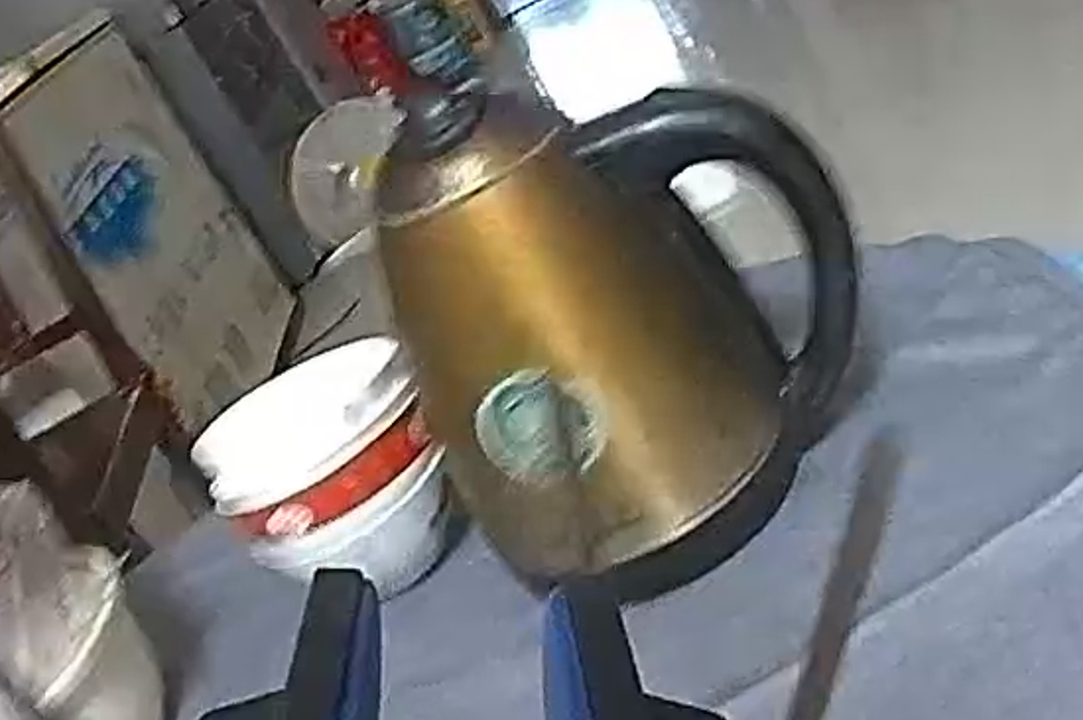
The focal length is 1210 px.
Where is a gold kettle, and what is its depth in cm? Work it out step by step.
Location: (615, 404)
Edges: (403, 342), (852, 346)
Apparent size = √((852 − 403)² + (346 − 342)²) = 449 px
Actual size ≈ 19.5 cm
Distance = focal length × actual size ÷ apparent size = 1210 × 19.5 ÷ 449 = 52.6 cm
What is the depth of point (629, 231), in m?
0.482
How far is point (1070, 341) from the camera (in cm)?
49.9
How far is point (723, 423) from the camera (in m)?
0.497
